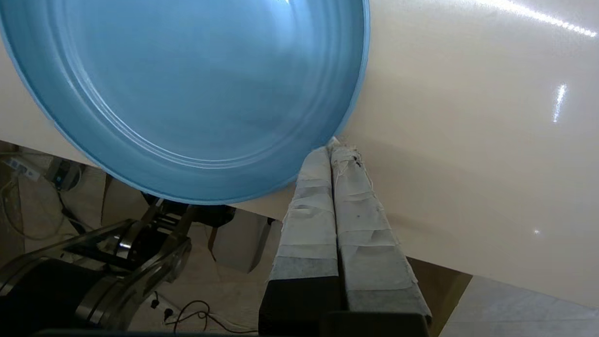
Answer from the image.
<question>Checking: how far is the dish located at (186, 92) from the spot at (55, 235) (cm)?</question>
<answer>164.7</answer>
<question>Can you tell me which is farther away, the spot at (55, 235) or the counter located at (478, 141)?</question>
<answer>spot at (55, 235)</answer>
<question>The spot at (377, 128) — depth (cm)?</question>
<answer>20.2</answer>
